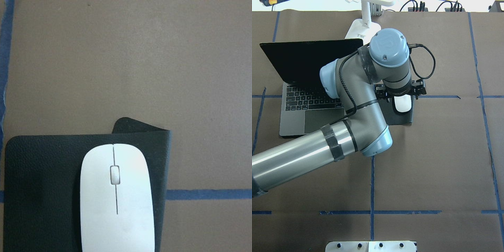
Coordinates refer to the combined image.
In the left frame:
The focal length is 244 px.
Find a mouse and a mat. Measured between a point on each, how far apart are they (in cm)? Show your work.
Mouse: at (115, 197), depth ~ 19.7 cm
Mat: at (37, 195), depth ~ 20.5 cm
Difference across the image ~ 6.6 cm
Depth difference = 20.5 - 19.7 = 0.8 cm
Distance = sqrt(difference across the image**2 + depth difference**2) = sqrt(6.6**2 + 0.8**2) = 6.6 cm
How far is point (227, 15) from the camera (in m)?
0.276
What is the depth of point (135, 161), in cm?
20.8
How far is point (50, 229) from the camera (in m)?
0.203
